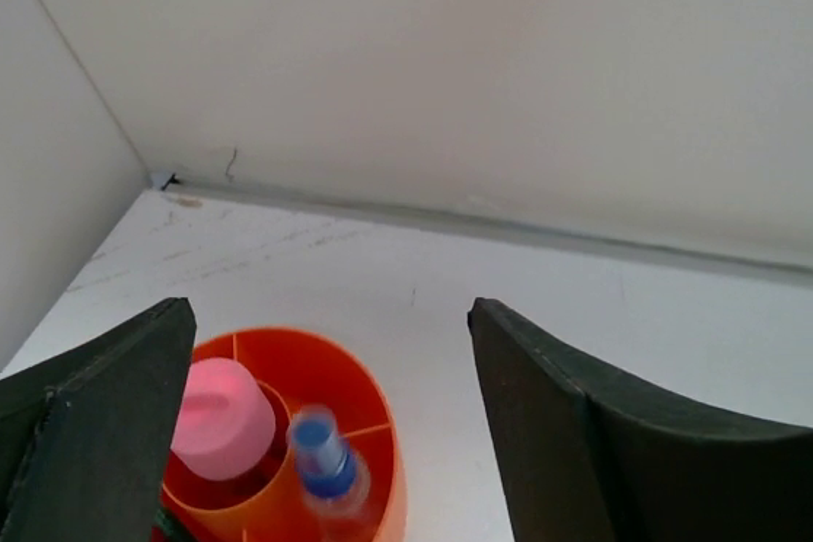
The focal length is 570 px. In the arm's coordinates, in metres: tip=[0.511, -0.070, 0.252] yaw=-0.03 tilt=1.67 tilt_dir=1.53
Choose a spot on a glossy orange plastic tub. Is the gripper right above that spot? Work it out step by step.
Glossy orange plastic tub: at (264, 538)
Going straight down, the gripper lands at: (383, 506)
Gap right in the image ~ -0.053 m
Gap up in the image ~ -0.011 m
Image right, in the arm's axes = (cos(yaw), sin(yaw)) = (cos(-0.03), sin(-0.03)) = (1.000, -0.030)
Image up, in the arm's axes = (-sin(yaw), cos(yaw)) = (0.030, 1.000)
Move = gap right * image right + gap up * image up = -0.053 * (1.000, -0.030) + (-0.011) * (0.030, 1.000) = (-0.053, -0.009) m
New position = tip + move = (0.511, -0.070) + (-0.053, -0.009) = (0.458, -0.079) m
Length of the move = sqrt((-0.053)**2 + (-0.009)**2) = 0.054 m
Lined up (within 0.02 m)? 0.054 >= 0.02, so no
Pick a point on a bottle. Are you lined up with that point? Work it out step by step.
Bottle: at (331, 468)
Going straight down, the gripper lands at: (383, 506)
Gap right in the image ~ -0.015 m
Gap up in the image ~ -0.002 m
Image right, in the arm's axes = (cos(yaw), sin(yaw)) = (cos(-0.03), sin(-0.03)) = (1.000, -0.030)
Image up, in the arm's axes = (-sin(yaw), cos(yaw)) = (0.030, 1.000)
Move = gap right * image right + gap up * image up = -0.015 * (1.000, -0.030) + (-0.002) * (0.030, 1.000) = (-0.015, -0.002) m
New position = tip + move = (0.511, -0.070) + (-0.015, -0.002) = (0.496, -0.072) m
Length of the move = sqrt((-0.015)**2 + (-0.002)**2) = 0.015 m
Lined up (within 0.02 m)? 0.015 < 0.02, so yes
